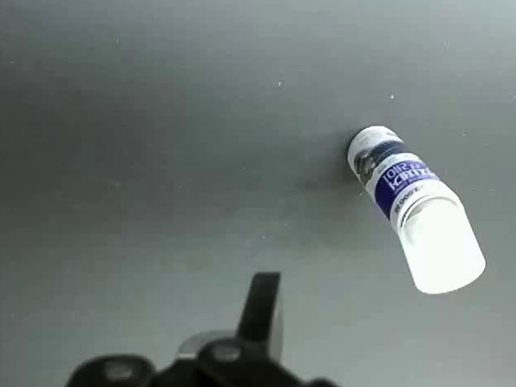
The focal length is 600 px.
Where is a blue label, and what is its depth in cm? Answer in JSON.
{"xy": [406, 172], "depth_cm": 54.5}
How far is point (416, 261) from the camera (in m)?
0.51
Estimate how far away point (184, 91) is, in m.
0.58
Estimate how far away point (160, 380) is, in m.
0.11
